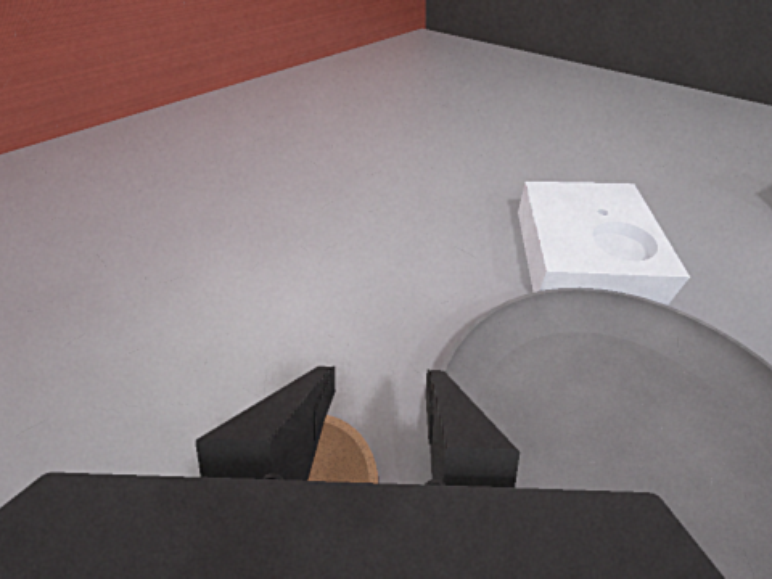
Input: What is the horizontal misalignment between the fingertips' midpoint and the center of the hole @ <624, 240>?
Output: about 24.2 cm
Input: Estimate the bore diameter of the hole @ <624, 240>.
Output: about 4.9 cm
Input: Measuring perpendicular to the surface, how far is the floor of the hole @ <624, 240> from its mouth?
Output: about 1.3 cm
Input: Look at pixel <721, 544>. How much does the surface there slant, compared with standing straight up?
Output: about 90 deg
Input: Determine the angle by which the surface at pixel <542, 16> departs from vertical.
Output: about 0 deg
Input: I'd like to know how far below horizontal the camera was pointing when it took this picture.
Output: about 48 deg
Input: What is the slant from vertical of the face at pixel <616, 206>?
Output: about 89 deg
